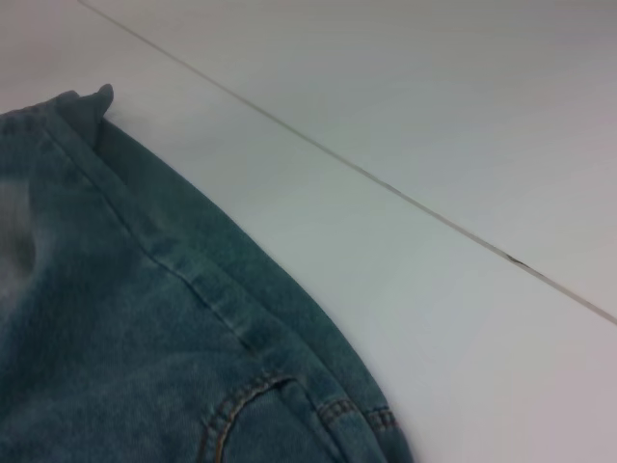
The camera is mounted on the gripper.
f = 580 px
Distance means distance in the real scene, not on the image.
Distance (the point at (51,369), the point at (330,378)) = 14.2 centimetres
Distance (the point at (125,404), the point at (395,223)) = 22.7 centimetres
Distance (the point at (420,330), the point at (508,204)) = 14.7 centimetres
